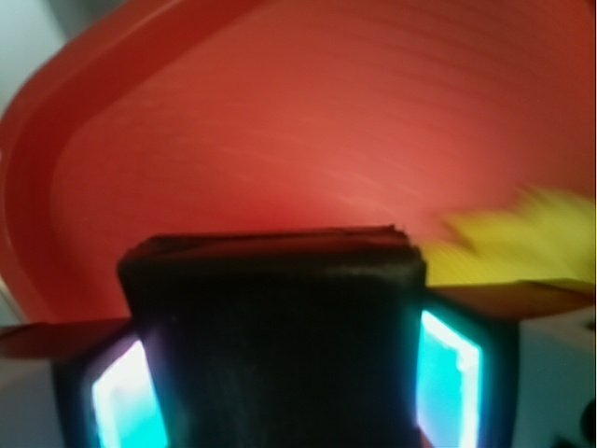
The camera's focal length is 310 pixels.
- camera range to the point at (69, 140): 11 cm
- the point at (179, 208) depth: 11 cm
- distance from camera to the point at (465, 240): 12 cm
- the point at (499, 61) observed depth: 11 cm
- lens-to-point at (470, 227) distance: 12 cm
- estimated 3D distance, the point at (64, 120) to the point at (465, 240): 15 cm
- the point at (69, 140)–the point at (471, 178) distance: 15 cm
